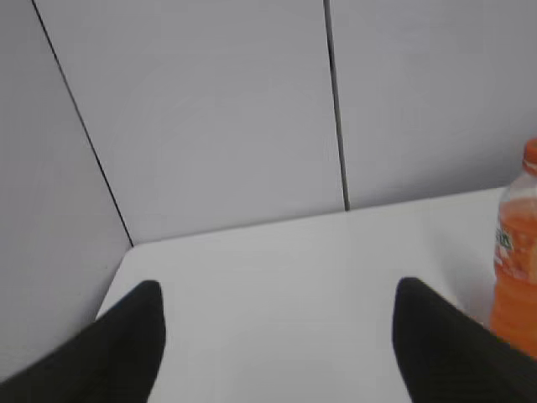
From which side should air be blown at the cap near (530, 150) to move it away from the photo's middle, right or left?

left

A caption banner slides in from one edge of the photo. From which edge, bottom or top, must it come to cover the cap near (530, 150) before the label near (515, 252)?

top

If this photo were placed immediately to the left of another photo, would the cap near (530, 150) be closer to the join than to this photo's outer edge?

yes

